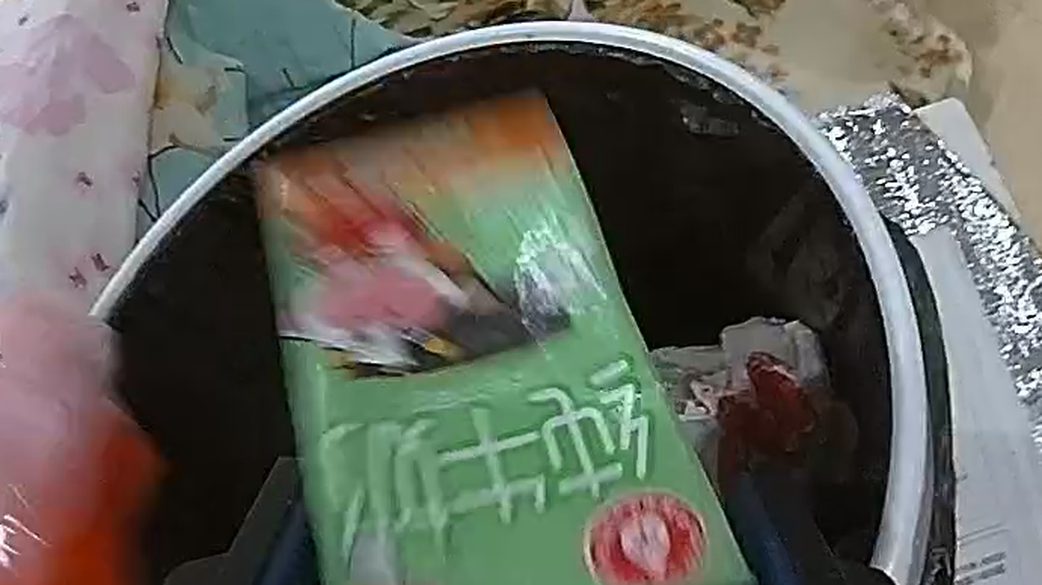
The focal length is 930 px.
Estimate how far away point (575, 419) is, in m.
0.103
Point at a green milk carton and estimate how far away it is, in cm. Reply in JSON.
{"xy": [517, 522], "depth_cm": 9.7}
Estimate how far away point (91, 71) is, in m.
0.301
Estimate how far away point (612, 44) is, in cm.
19.6
